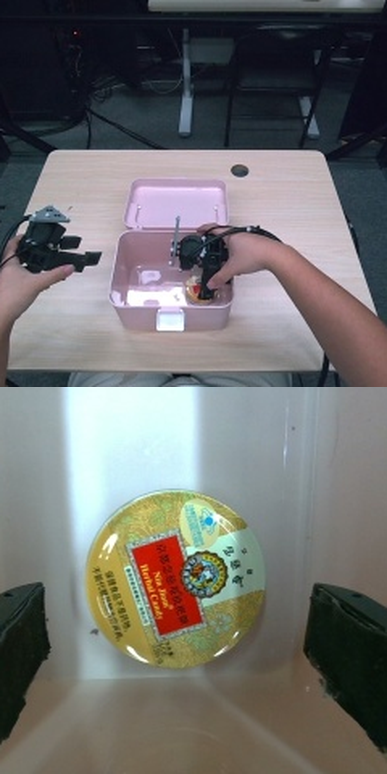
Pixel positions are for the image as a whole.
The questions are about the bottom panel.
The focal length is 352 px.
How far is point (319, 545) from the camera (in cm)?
15.3
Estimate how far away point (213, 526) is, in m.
0.130
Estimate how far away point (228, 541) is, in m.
0.131
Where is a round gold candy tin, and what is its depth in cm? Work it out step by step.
Pixel: (174, 577)
Edges: (86, 578), (265, 578)
Size in pixels = 265 − 86 = 179 px
Actual size ≈ 6.8 cm
Depth = focal length × actual size / size in pixels = 352 × 6.8 / 179 = 13.4 cm
